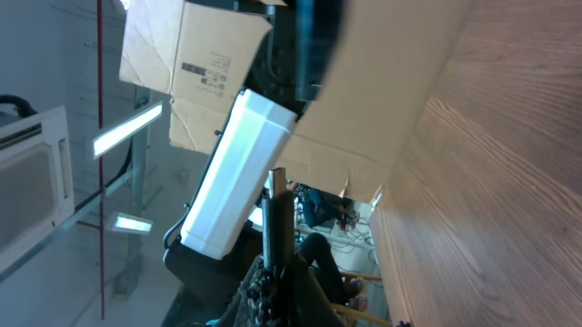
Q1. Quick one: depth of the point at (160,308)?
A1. 4615 mm.

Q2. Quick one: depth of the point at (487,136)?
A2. 495 mm.

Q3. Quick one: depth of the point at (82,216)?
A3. 3689 mm.

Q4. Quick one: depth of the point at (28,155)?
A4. 2006 mm.

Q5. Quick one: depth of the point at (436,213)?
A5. 573 mm.

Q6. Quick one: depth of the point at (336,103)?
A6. 794 mm.

